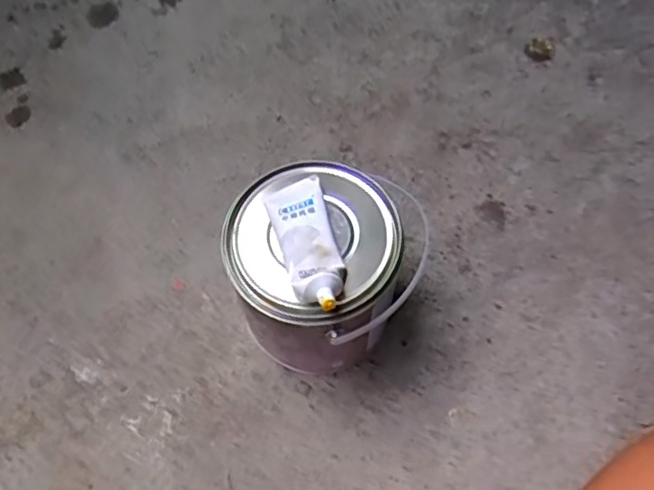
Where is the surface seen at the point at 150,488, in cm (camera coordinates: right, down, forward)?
(-17.2, 23.7, 59.8)

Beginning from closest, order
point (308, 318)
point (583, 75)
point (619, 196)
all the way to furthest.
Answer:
point (308, 318)
point (619, 196)
point (583, 75)

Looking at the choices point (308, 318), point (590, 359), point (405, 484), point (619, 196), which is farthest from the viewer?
point (619, 196)

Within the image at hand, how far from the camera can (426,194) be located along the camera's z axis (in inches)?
29.02

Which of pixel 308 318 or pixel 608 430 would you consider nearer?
pixel 308 318

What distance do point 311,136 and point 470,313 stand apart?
291mm

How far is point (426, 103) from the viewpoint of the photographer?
810 mm

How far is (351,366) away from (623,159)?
0.425m

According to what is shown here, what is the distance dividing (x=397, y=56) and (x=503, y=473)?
21.25 inches

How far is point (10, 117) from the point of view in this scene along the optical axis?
0.801 m

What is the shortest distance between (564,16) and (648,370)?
1.763 feet

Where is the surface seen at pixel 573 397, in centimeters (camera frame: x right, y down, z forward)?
(25.1, 15.5, 63.6)

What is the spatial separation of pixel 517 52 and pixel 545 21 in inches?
4.13

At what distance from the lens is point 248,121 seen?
0.791 m

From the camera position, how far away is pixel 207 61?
835 millimetres

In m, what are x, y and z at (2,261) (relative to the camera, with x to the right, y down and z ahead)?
(-0.379, 0.019, 0.711)

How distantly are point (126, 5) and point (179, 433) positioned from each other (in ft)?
2.054

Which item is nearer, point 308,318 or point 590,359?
point 308,318

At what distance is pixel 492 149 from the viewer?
2.512ft

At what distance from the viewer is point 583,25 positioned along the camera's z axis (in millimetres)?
887

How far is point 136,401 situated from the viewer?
63.4 centimetres

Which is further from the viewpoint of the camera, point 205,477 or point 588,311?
point 588,311

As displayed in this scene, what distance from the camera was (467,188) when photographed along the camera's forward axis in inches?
29.30
